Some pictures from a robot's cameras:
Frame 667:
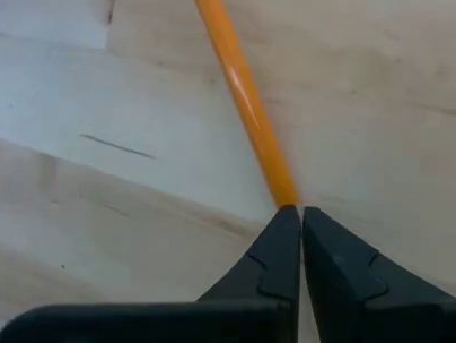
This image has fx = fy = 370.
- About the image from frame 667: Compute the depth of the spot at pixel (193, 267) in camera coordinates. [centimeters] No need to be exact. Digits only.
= 13
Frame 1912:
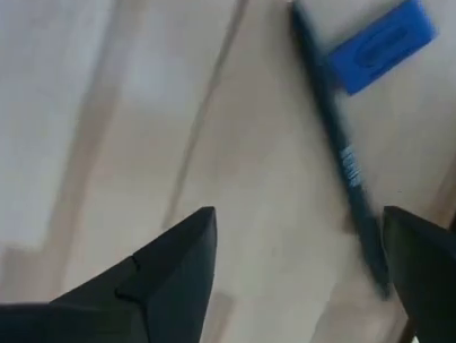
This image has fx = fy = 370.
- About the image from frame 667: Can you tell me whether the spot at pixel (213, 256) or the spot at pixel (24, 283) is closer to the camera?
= spot at pixel (213, 256)
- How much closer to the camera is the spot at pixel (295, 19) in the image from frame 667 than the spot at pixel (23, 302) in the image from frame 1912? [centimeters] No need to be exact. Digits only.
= 6
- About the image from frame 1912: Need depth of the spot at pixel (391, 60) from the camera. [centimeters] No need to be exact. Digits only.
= 15
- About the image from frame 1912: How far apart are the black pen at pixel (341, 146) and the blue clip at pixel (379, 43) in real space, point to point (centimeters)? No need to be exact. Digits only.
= 5
